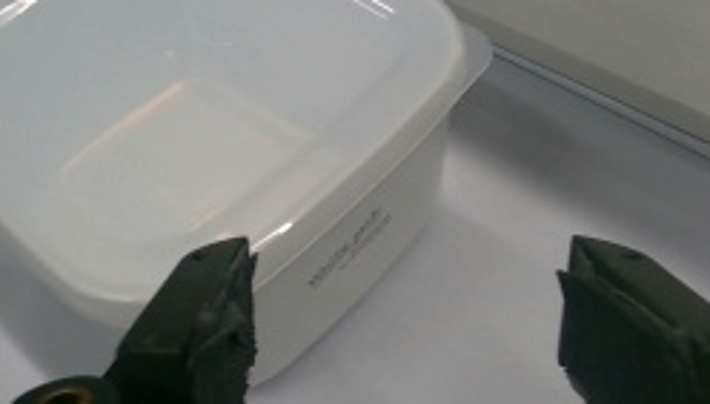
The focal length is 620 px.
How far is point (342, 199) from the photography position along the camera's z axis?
0.127 meters

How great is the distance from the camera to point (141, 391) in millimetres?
67

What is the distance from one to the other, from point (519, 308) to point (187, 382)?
0.423ft

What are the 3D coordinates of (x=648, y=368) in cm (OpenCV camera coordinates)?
(3.5, 2.0, 7.3)

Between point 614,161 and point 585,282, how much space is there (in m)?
0.131

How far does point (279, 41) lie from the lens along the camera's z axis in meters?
0.162

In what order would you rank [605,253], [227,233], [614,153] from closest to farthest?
[605,253]
[227,233]
[614,153]

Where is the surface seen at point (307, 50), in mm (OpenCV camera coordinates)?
(-12, -38, 158)

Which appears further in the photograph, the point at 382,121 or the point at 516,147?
the point at 516,147

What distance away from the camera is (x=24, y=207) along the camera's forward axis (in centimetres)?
13.2

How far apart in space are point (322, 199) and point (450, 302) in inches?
2.82

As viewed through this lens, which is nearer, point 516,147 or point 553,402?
point 553,402

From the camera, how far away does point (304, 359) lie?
17.4 cm

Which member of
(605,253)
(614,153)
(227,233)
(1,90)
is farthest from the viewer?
(614,153)

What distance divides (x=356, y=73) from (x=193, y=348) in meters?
0.097

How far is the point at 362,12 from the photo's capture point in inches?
6.36

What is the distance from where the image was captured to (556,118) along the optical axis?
0.718 ft

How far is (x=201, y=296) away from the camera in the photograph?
7.9 cm

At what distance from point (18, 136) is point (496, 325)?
0.133 metres

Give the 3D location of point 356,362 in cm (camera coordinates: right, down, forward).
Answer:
(0.0, 4.5, 17.1)

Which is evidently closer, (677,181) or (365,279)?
(365,279)

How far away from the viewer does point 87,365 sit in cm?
17.8

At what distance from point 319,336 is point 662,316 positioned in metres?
0.110
